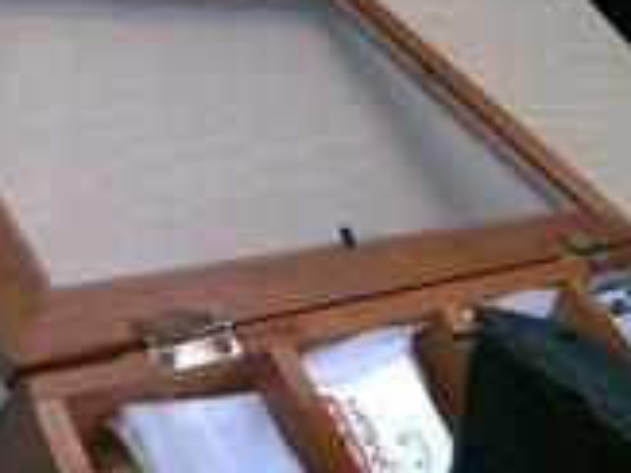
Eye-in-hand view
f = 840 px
Which one is farther, camera-wise: the surface at x=21, y=471 or the surface at x=435, y=126? Answer: The surface at x=435, y=126
please estimate depth for the surface at x=509, y=126 Answer: 37 cm
Give me the range from the camera to the surface at x=230, y=451. Answer: 18 cm
farther from camera: the surface at x=578, y=63 than the surface at x=373, y=52? Answer: Yep
Does the surface at x=540, y=184 sit beyond the 70 cm mark from the camera? Answer: Nope
